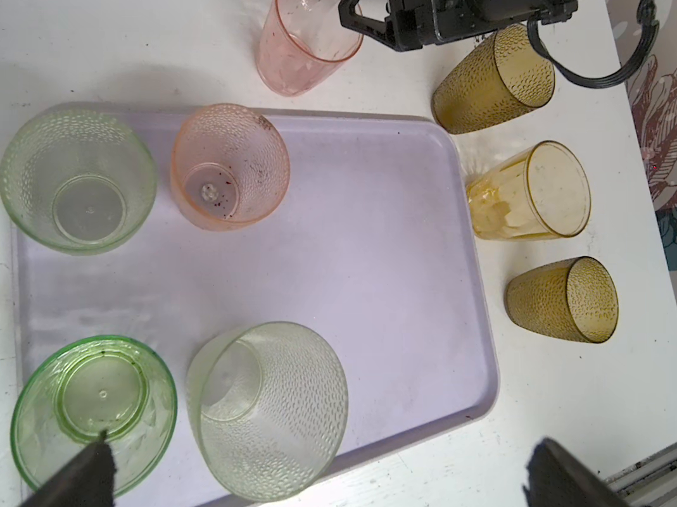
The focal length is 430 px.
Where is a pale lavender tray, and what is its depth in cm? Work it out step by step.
Pixel: (357, 262)
Endpoints: (19, 371), (465, 201)
Apparent size = sqrt((465 - 19)**2 + (371 - 201)**2) = 477 px
Actual size ~ 39.1 cm
Distance from the camera = focal length * actual size / apparent size = 430 * 39.1 / 477 = 35.2 cm
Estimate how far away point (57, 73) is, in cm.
30.7
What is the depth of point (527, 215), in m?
0.369
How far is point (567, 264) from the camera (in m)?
0.390
